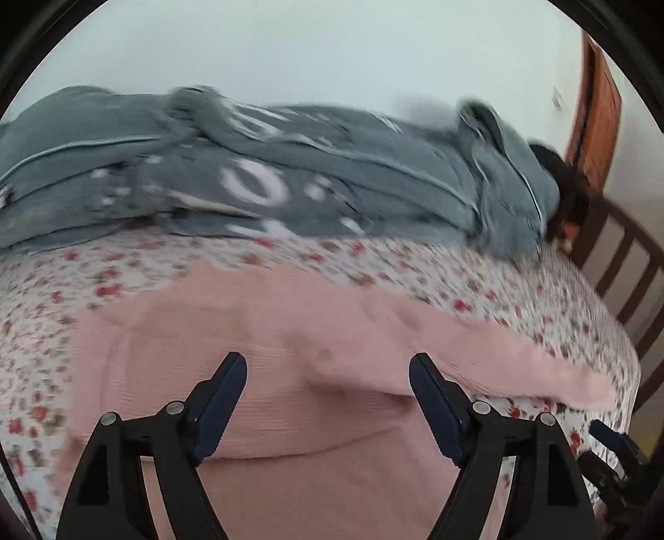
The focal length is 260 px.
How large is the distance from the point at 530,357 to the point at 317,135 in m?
0.489

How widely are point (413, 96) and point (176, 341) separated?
0.839 metres

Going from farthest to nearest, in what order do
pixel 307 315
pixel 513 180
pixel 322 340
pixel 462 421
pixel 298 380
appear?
1. pixel 513 180
2. pixel 307 315
3. pixel 322 340
4. pixel 298 380
5. pixel 462 421

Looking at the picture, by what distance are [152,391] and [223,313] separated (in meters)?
0.110

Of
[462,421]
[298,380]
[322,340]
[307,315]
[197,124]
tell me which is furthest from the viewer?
[197,124]

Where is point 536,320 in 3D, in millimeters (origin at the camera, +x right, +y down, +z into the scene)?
(368, 57, 337)

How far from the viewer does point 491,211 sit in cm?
45.1

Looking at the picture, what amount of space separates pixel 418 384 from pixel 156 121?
0.504 metres

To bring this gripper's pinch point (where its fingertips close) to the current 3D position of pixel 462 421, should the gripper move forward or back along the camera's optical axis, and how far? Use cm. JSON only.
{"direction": "back", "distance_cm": 6.6}

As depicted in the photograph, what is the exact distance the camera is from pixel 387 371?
0.216m

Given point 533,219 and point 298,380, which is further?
point 533,219

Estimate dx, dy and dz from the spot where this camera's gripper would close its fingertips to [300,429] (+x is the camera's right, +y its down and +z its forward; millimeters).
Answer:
(-20, 68, 35)

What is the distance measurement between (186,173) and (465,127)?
599 mm

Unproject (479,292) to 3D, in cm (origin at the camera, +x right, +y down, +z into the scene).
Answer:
(25.5, 0.7, 37.5)

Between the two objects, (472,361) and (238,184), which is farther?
(238,184)

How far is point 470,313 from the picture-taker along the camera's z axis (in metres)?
0.321

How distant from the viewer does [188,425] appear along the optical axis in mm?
63

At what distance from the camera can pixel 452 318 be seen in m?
0.300

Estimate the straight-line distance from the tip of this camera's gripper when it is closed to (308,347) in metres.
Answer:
0.106

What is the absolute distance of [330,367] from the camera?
0.214m

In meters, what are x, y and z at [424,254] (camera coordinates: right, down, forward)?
(0.173, -0.061, 0.432)

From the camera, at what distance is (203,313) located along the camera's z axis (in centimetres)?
24.0

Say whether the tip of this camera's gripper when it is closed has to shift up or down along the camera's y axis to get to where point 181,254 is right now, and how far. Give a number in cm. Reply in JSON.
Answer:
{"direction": "up", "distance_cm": 8.4}

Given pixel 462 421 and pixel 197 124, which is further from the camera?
pixel 197 124

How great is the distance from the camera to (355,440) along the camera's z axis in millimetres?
165

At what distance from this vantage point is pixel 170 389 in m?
0.168

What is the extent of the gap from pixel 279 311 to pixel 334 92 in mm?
624
